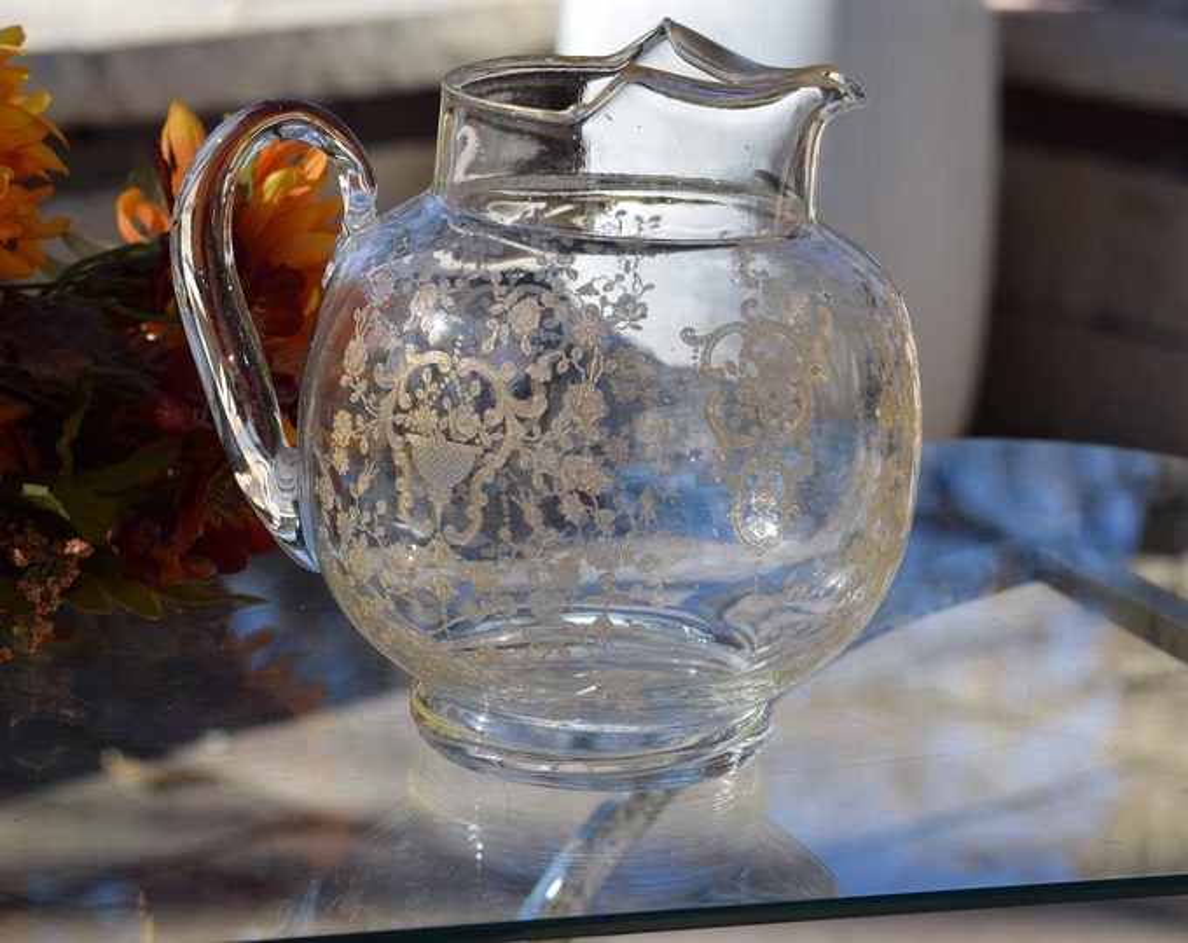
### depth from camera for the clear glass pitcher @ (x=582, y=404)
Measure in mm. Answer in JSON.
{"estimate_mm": 769}

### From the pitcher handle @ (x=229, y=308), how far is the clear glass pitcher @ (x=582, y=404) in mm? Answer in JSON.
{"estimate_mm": 117}

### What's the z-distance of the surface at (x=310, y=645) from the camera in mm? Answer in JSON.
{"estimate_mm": 914}

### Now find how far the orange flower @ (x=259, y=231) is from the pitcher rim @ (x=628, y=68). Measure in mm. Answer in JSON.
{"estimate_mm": 160}

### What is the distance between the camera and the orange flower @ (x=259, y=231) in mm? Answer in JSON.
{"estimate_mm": 911}

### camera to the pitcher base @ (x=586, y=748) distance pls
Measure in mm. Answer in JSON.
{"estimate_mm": 804}

